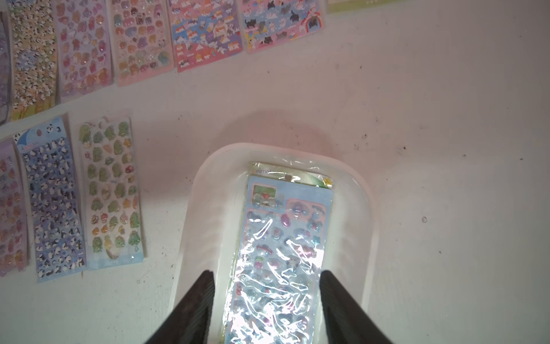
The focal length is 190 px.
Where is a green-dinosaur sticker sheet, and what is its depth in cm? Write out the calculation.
Location: (111, 199)
Endpoints: (104, 117), (115, 265)
Apparent span = sqrt((115 - 104)**2 + (265 - 117)**2) = 148 px
Physical span ~ 19.9 cm
Depth = focal length * physical span / apparent span = 190 * 19.9 / 148 = 25.5 cm
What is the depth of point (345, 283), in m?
0.213
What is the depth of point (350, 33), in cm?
23.2
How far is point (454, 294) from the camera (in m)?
0.195
